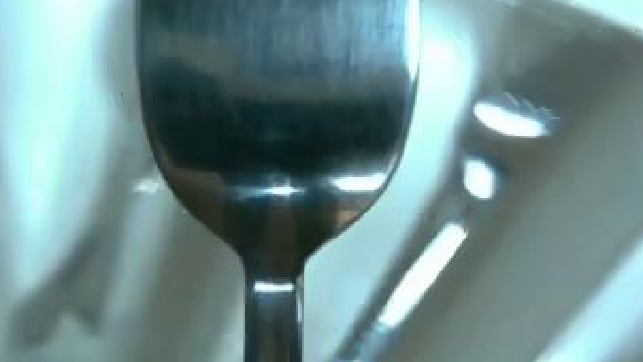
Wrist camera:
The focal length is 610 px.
**Question:** Which one is closer to the lens, point (x=106, y=287) or point (x=623, y=206), in this image?
**Answer:** point (x=623, y=206)

**Question:** What's the range from the camera to point (x=510, y=240)?
**Answer:** 9.8in

**Question:** Checking: how far is point (x=217, y=87) from my camera right now?
**Answer:** 2.8in

**Question:** How far away does point (x=155, y=281) sit from the point where this was shot?
**Answer:** 10.4in

**Question:** what's the real distance point (x=217, y=87) to point (x=106, y=287)
**Answer:** 8.7in

